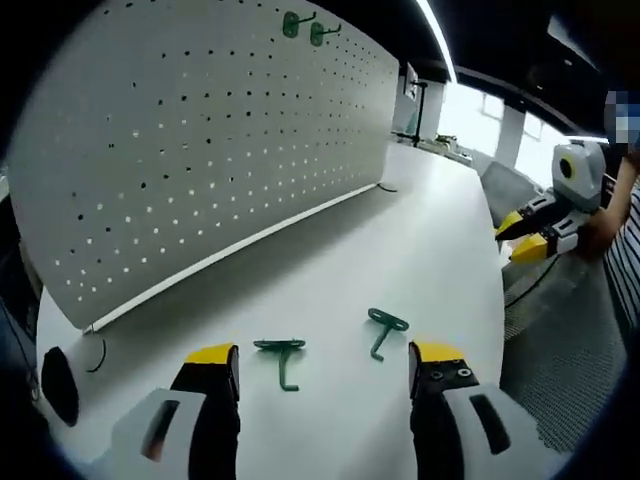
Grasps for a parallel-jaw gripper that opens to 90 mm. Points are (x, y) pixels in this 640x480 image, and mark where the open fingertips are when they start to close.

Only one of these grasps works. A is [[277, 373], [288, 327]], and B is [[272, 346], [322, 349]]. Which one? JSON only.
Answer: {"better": "A", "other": "finger_hits_object"}

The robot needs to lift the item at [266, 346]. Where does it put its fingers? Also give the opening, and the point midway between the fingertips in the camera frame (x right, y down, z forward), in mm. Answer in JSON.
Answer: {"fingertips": [[247, 349], [313, 346]], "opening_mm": 60, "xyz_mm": [-37, 89, 169]}

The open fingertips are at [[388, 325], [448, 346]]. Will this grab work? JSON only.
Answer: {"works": false, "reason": "finger_hits_object"}

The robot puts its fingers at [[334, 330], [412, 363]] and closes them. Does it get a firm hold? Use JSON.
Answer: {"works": false, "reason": "slips"}

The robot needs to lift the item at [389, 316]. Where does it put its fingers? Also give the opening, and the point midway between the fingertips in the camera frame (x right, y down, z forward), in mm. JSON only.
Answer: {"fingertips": [[343, 313], [424, 340]], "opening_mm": 89, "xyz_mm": [63, 81, 194]}

